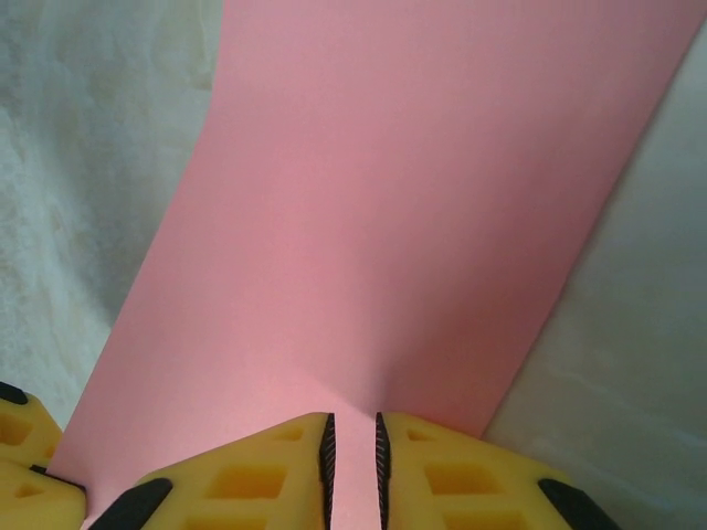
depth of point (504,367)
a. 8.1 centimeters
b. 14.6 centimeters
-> a
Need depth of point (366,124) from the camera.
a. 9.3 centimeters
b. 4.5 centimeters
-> a
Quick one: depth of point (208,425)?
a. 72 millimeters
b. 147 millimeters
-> b
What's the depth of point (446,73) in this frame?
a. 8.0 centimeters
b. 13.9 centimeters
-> a
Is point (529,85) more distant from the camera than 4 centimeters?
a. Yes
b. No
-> a
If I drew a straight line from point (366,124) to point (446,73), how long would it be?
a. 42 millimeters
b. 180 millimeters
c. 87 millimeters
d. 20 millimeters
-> d
